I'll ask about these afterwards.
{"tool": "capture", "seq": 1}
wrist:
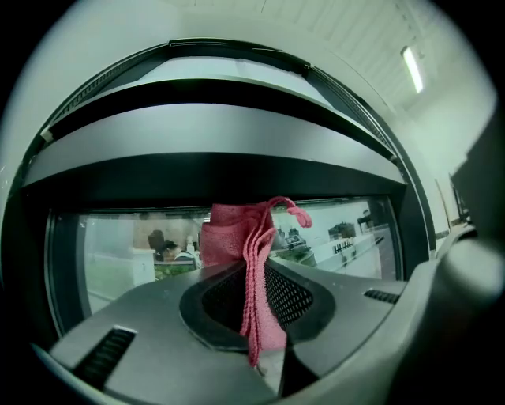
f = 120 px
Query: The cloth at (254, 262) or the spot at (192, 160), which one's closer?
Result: the spot at (192, 160)
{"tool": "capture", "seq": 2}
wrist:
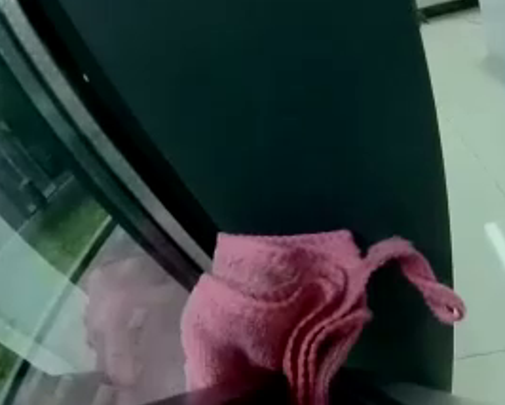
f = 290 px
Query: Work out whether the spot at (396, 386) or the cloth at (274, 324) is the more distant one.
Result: the cloth at (274, 324)
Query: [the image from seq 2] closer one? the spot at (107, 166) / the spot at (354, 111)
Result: the spot at (354, 111)
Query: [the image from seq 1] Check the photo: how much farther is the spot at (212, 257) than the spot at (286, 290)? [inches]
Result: about 1.5 inches
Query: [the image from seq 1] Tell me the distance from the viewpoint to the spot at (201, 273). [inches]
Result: about 2.7 inches
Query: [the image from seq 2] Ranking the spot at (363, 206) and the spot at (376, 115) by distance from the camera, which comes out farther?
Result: the spot at (363, 206)
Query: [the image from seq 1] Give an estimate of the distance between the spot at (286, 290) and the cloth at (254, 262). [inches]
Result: about 1.5 inches
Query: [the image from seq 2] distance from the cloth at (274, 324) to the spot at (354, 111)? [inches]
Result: about 2.9 inches
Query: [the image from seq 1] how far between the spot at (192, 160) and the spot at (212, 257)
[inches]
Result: about 3.4 inches
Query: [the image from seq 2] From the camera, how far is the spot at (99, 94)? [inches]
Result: about 3.7 inches
